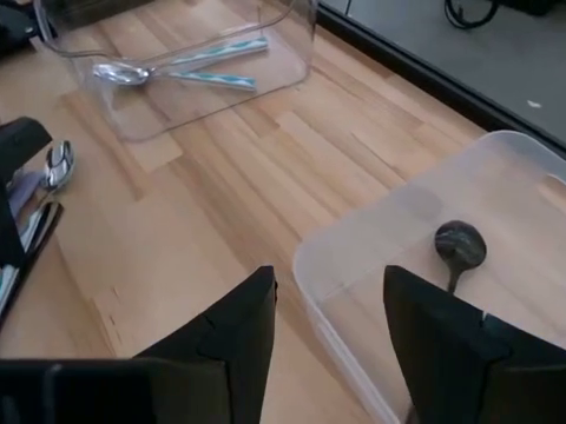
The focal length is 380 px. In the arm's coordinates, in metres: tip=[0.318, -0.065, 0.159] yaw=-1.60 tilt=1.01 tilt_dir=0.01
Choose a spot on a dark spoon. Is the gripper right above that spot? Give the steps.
Dark spoon: at (458, 250)
Spot straight below the gripper: (329, 402)
Offset right in the picture ≈ 0.104 m
Offset up in the picture ≈ 0.105 m
Picture right, in the arm's axes = (cos(yaw), sin(yaw)) = (cos(-1.60), sin(-1.60)) = (-0.029, -1.000)
Picture up, in the arm's axes = (-sin(yaw), cos(yaw)) = (1.000, -0.029)
Move = offset right × picture right + offset up × picture up = 0.104 × (-0.029, -1.000) + 0.105 × (1.000, -0.029) = (0.102, -0.107) m
Goal = tip + move = (0.318, -0.065) + (0.102, -0.107) = (0.420, -0.172) m
Distance to move = √(0.102² + (-0.107)²) = 0.148 m
Lined up (within 0.02 m)? 0.148 ≥ 0.02, so no
